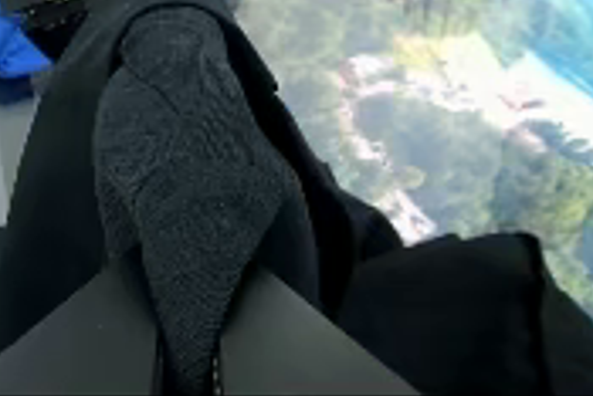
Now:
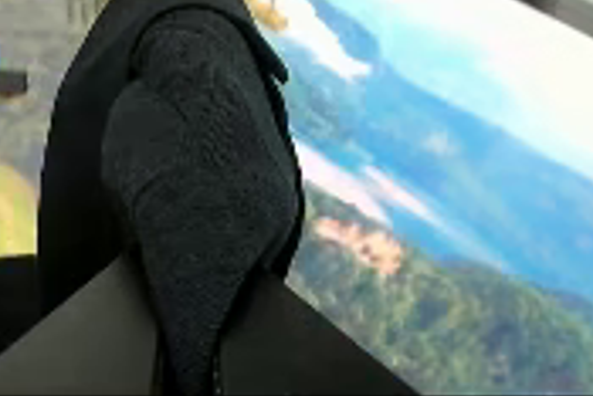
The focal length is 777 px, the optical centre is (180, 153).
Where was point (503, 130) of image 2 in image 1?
out of view
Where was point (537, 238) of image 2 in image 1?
out of view
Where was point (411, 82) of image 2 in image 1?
out of view
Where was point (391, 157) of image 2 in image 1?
out of view
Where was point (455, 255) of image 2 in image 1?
out of view
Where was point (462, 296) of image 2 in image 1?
out of view
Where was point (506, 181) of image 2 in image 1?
out of view
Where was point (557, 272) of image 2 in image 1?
out of view
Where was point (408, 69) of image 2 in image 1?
out of view
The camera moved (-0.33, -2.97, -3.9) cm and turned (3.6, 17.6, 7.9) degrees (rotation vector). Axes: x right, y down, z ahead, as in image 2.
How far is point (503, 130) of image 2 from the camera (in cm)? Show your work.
Match in image 1: out of view, so can't triangulate
Depth ≈ 78.6 cm
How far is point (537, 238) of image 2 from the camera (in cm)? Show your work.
Match in image 1: out of view, so can't triangulate
Depth ≈ 66.5 cm
